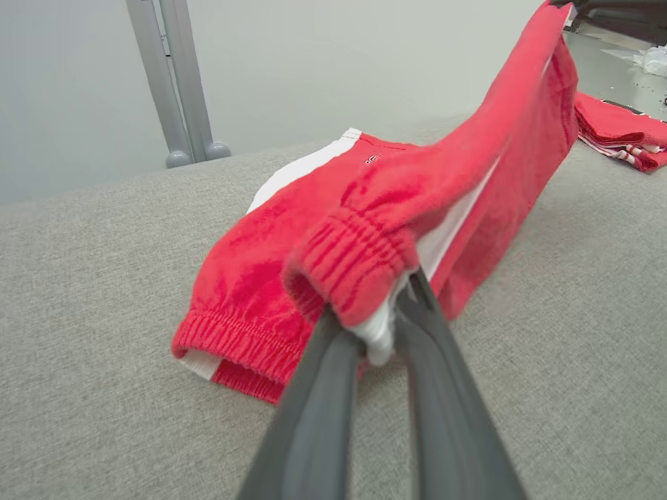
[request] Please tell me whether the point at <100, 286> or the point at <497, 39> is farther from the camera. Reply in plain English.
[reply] My answer is the point at <497, 39>.
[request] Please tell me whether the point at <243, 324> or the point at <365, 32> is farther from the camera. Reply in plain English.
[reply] My answer is the point at <365, 32>.
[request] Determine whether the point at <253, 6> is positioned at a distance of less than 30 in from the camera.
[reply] yes
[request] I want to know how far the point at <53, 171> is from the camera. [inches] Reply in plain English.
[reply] 22.2 in from the camera.
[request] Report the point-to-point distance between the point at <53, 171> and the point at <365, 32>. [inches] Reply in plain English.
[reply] Somewhere around 22.6 in.
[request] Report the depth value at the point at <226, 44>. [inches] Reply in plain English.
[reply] The camera is 22.4 in from the point at <226, 44>.
